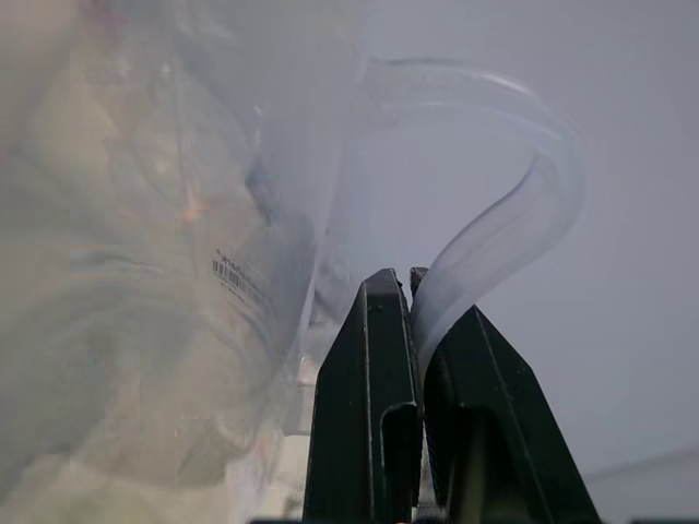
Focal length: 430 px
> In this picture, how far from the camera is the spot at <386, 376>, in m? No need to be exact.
0.06
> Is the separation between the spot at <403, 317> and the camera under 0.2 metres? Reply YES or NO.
YES.
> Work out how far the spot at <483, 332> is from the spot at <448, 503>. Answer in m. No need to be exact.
0.03
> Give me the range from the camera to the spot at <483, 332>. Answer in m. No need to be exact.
0.07
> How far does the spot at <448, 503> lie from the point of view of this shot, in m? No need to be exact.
0.07
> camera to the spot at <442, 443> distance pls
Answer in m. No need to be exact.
0.07
